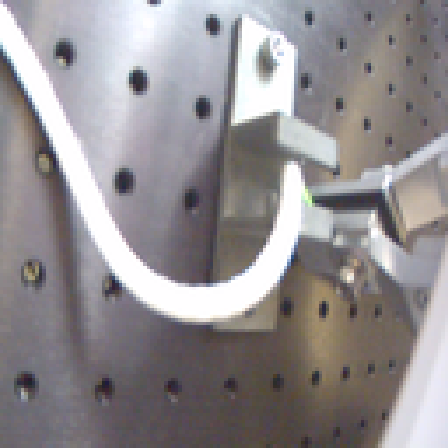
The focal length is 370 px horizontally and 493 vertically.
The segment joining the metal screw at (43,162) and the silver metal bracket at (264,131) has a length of 0.07 m.
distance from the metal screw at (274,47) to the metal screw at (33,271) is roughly 0.11 m
